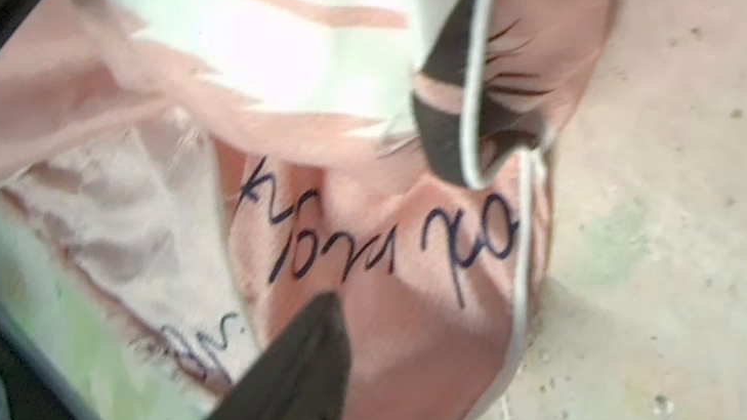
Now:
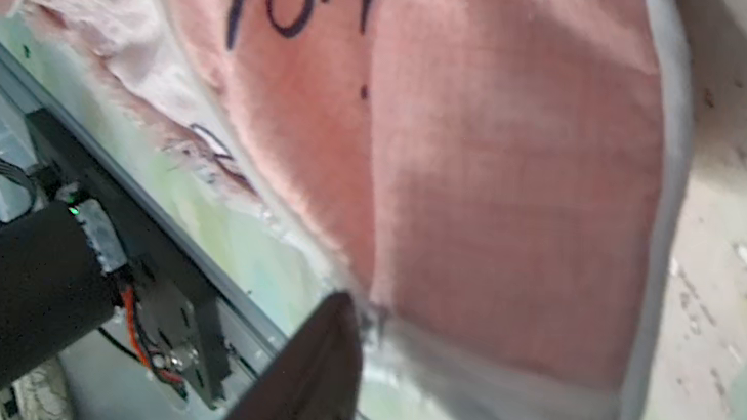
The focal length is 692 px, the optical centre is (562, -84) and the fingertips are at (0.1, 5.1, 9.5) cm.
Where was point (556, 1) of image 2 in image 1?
[468, 316]
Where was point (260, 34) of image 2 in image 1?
[286, 274]
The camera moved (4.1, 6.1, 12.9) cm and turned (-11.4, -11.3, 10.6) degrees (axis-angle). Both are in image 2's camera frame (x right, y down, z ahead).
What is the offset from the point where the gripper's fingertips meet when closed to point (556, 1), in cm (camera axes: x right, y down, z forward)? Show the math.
Same point in image 1: (468, 316)
Lens distortion: small, but non-square pixels can throw off triangulation
Estimated depth ≈ 10.2 cm
Right of the camera = (x - centre x) * depth / focal length = (556 - 562) * 10.2 / 692 = -0.1 cm
Down from the camera = (y - centre y) * depth / focal length = (1 - (-84)) * 10.2 / 692 = 1.3 cm
Offset = (right, down, depth) - fingertips = (-0.1, 1.3, 10.2) - (0.1, 5.1, 9.5) = (-0.2, -3.8, 0.7) cm
Between the fingers? no
